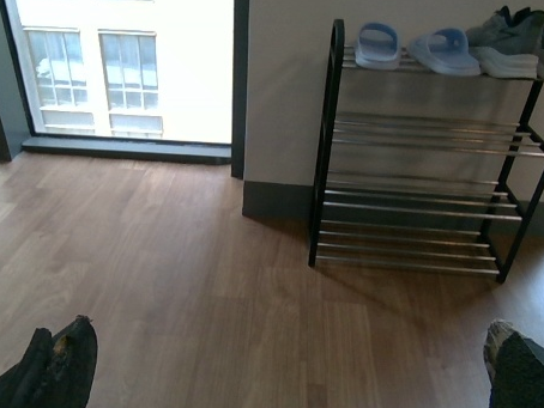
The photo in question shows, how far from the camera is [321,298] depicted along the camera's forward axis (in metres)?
1.10

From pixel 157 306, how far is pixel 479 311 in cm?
72.0

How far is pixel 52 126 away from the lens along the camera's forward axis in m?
1.84

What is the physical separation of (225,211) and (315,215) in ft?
1.15

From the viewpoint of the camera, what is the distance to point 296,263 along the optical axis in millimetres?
1209

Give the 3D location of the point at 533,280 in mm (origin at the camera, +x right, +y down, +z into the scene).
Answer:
(630, 187, 1177)

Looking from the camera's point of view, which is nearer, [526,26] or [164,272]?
[526,26]

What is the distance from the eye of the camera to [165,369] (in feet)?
2.98

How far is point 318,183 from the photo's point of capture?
1.16 meters

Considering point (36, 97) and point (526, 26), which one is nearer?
point (526, 26)

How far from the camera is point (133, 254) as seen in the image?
1225 mm

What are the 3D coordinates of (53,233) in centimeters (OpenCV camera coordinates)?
(-61.0, 8.4, 129.3)

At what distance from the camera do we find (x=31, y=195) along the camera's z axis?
147.3cm

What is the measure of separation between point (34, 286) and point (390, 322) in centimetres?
83.2

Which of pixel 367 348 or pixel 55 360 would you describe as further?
pixel 367 348

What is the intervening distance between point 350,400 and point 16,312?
743mm

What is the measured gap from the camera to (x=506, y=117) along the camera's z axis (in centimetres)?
122.9

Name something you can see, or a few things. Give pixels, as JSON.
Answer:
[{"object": "whole shoe rack", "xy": [423, 168]}]
